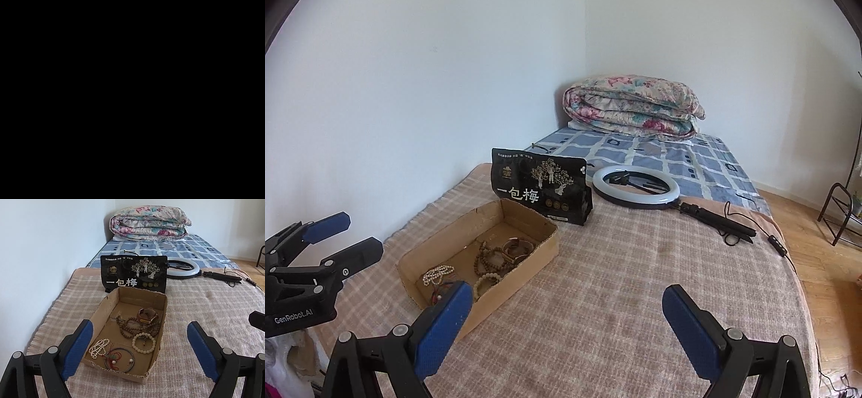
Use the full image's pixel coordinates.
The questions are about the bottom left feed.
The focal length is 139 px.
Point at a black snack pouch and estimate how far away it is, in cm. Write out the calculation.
Position in the image: (134, 274)
Opposite edges: (100, 273), (166, 274)
Apparent size = sqrt((166 - 100)^2 + (274 - 273)^2) = 66 px
True size ≈ 23.5 cm
Depth = focal length * true size / apparent size = 139 * 23.5 / 66 = 49.5 cm
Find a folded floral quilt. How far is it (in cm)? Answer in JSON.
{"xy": [149, 223], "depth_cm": 114.8}
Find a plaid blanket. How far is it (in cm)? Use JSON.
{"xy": [205, 305], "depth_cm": 44.8}
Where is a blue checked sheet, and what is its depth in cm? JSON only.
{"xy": [173, 248], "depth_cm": 104.0}
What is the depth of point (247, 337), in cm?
30.5
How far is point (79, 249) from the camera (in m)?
0.700
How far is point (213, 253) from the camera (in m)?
1.011
